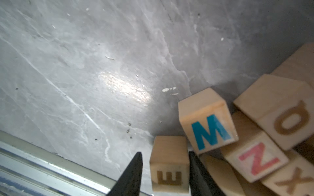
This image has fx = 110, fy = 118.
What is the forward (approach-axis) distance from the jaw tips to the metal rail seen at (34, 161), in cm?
The metal rail seen at (34, 161): 2.2 cm.
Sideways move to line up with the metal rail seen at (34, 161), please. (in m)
Roughly 0.153 m to the left for the metal rail seen at (34, 161).
